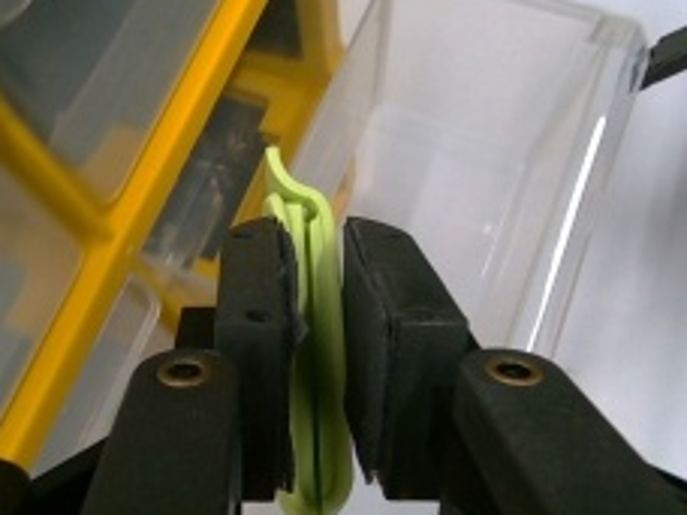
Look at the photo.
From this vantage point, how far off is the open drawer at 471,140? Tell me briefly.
Roughly 26.2cm.
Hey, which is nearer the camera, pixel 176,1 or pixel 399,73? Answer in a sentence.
Pixel 176,1 is closer to the camera.
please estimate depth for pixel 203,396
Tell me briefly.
Approximately 6.7cm.
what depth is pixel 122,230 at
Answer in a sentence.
That's 15.6cm.
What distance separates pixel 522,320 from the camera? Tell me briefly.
Close to 16.6cm.
